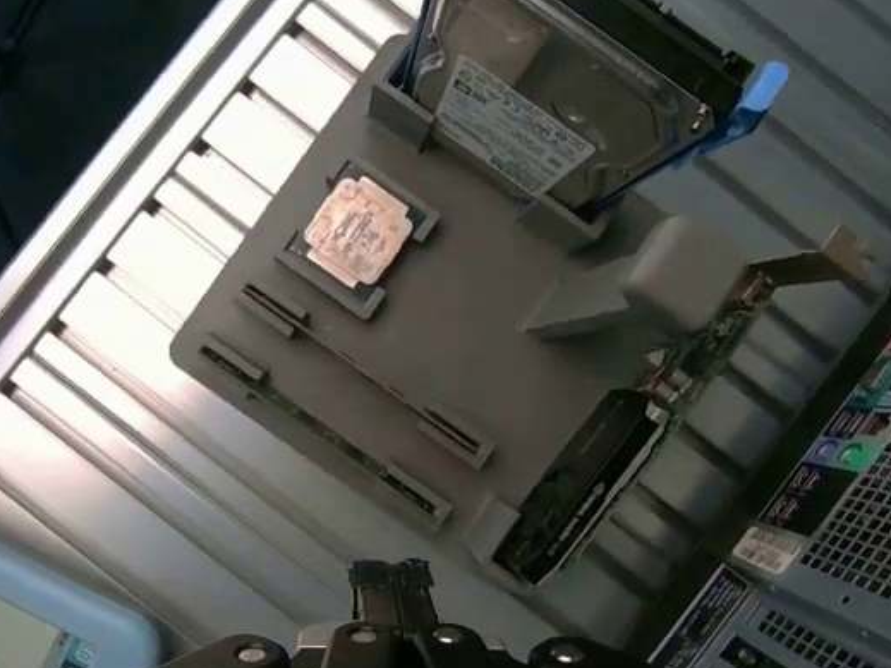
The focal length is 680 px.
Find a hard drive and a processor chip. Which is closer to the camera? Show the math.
Hard drive: pixel (567, 83), depth ≈ 22.6 cm
Processor chip: pixel (357, 232), depth ≈ 33.1 cm
Comparison: 22.6 < 33.1
Answer: hard drive
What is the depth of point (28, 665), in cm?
31.1
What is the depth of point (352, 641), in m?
0.103
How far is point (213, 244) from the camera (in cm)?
35.1
